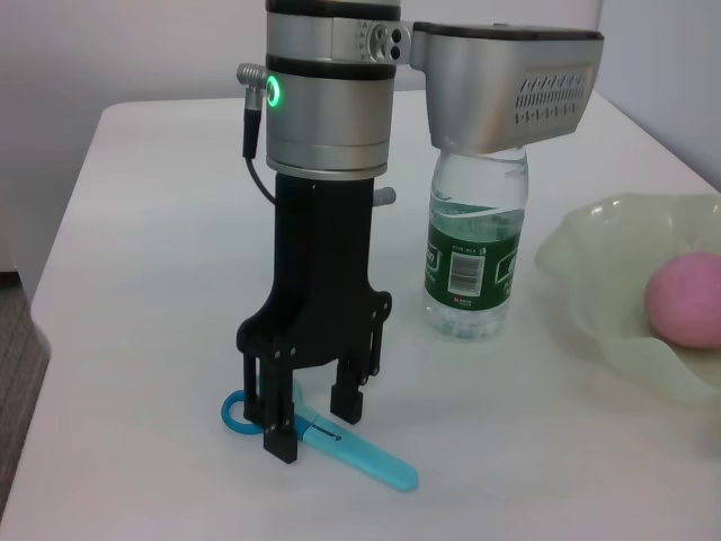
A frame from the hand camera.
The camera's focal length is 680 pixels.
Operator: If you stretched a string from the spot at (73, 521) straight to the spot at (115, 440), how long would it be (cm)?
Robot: 5.3
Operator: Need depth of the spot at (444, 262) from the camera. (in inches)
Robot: 17.1
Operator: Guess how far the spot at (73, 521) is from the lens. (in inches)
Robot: 13.7
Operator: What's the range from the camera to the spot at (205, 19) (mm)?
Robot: 794
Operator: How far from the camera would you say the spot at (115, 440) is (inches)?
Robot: 15.4
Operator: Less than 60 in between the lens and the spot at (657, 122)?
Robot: Yep
